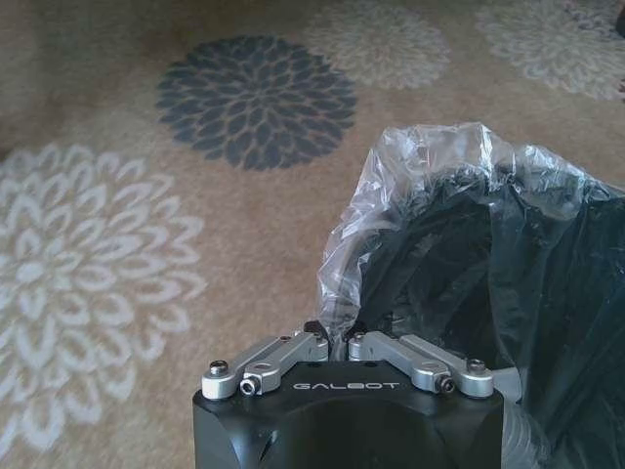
Find which of point 429,47 and point 50,336 lies farther from the camera.
point 429,47
Find which of point 52,306 and point 131,143 lies farther from the camera.
point 131,143
Find which of point 32,44 and point 229,226 lies farther from the camera.
point 32,44
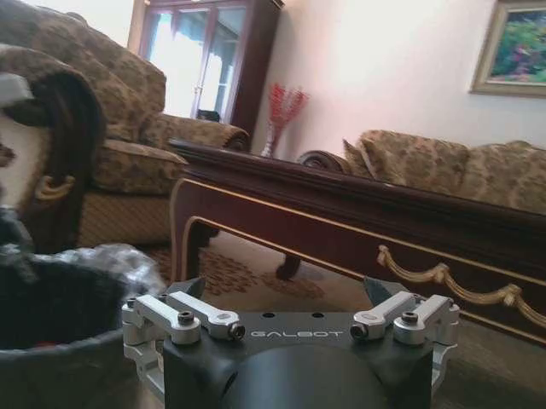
Find which of point 340,189 and point 48,120 lies farther from the camera.
point 48,120
Find which of point 336,96 and point 430,141 lies farther from the camera.
point 336,96
Find which of point 520,101 and point 186,13 lies farther from the camera.
point 186,13
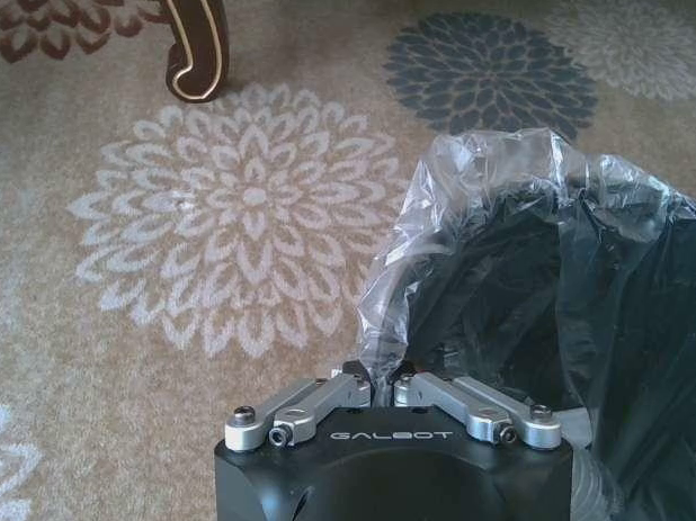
Find which of point 270,306 and point 642,10 lies farther from the camera.
point 642,10
Find which of point 101,93 and point 137,356 lies farther from the camera.
point 101,93
Find which of point 328,27 and point 179,218 lies farther from the camera.
point 328,27
